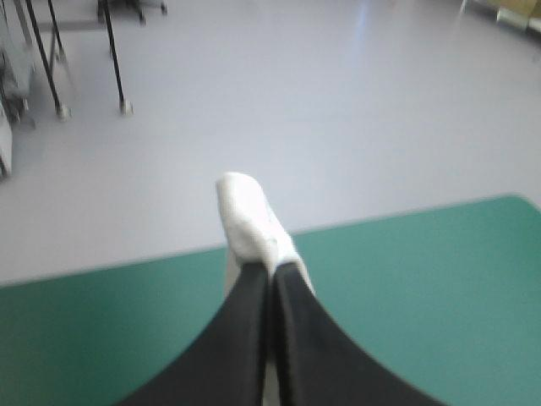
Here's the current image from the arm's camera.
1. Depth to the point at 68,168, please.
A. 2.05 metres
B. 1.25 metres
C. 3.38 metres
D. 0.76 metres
A.
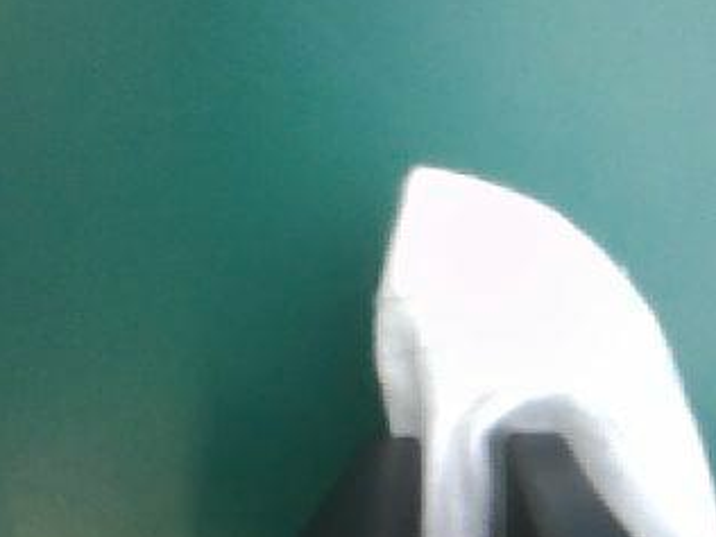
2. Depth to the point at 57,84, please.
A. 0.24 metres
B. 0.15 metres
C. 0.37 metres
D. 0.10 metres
B.
